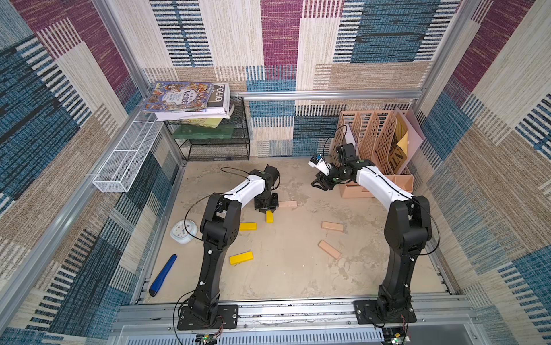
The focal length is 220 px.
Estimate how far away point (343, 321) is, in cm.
75.0
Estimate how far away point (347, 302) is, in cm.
79.3
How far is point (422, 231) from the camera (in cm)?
54.1
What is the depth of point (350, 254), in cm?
88.4
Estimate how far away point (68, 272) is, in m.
0.59
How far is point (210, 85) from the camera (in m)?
0.88
